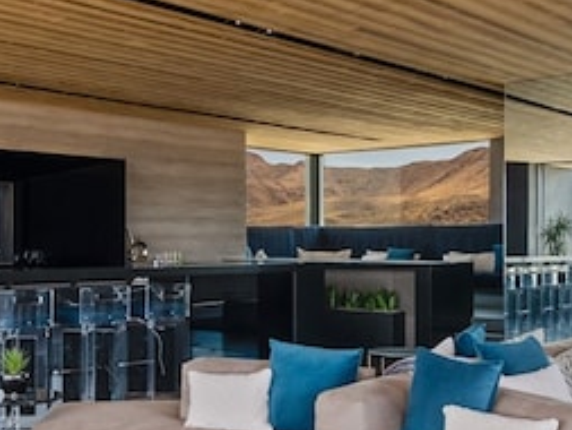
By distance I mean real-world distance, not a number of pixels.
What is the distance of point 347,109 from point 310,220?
5850 millimetres

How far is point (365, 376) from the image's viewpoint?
16.4 ft

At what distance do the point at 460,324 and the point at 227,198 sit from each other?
3.23m

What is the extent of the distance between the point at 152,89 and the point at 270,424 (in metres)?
4.81

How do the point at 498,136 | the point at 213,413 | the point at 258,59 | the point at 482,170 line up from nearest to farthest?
the point at 213,413
the point at 258,59
the point at 498,136
the point at 482,170

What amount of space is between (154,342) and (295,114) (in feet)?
11.3

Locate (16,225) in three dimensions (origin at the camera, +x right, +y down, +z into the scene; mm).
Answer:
(-2865, 109, 9857)

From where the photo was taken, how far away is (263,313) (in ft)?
31.8

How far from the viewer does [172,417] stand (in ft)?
15.7

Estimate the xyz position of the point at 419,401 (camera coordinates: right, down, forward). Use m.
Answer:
(0.57, 0.80, 4.02)

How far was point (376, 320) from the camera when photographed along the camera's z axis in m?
10.2

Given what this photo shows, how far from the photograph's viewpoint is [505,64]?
795 centimetres

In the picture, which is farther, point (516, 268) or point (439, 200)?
point (439, 200)

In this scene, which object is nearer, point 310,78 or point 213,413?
point 213,413

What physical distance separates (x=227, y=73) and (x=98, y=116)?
9.03ft

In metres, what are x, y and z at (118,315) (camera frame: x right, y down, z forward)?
(-1.35, 0.81, 7.49)

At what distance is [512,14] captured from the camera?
20.4 feet

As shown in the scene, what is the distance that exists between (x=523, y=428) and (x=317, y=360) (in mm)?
1302

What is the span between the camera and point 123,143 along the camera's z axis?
10.6 m

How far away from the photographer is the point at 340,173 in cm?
1778

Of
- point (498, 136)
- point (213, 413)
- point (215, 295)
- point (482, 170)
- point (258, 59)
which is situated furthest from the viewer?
point (482, 170)

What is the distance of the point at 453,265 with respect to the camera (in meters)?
10.7
